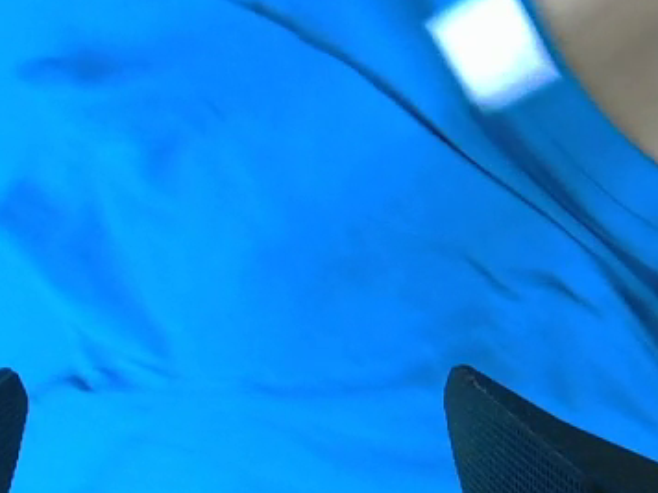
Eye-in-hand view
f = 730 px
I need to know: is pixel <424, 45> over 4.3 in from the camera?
yes
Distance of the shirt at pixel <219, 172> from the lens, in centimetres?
24.4 cm
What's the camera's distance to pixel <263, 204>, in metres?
0.242 m
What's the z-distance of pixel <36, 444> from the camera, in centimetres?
34.9 cm
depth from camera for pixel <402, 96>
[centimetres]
21.0 cm
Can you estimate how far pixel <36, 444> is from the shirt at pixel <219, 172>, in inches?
7.7 in
